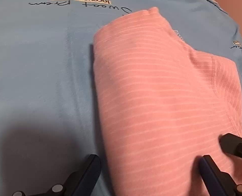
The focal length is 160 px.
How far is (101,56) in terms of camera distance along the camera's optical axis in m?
0.13

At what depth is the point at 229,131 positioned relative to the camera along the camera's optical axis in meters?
0.13

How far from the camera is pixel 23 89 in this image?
0.373 ft

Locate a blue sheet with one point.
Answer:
[13, 73]

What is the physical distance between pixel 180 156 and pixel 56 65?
0.435 feet

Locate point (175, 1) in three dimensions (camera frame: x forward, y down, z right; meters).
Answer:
(0.353, -0.274, 0.134)

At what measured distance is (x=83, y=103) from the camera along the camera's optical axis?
0.431 feet

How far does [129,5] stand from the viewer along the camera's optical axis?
26.4 centimetres

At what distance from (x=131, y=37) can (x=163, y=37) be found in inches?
1.30

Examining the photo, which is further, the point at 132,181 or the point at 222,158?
the point at 222,158

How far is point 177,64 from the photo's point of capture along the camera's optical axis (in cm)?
13.1

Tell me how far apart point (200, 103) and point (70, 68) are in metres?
0.12

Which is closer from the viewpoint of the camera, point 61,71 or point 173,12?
point 61,71

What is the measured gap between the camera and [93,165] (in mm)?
94

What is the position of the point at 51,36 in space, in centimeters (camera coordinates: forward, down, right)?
(15.7, -7.1, -8.2)

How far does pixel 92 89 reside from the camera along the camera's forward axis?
0.14m

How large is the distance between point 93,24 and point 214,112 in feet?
0.60

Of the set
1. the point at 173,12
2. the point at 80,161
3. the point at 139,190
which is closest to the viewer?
the point at 139,190
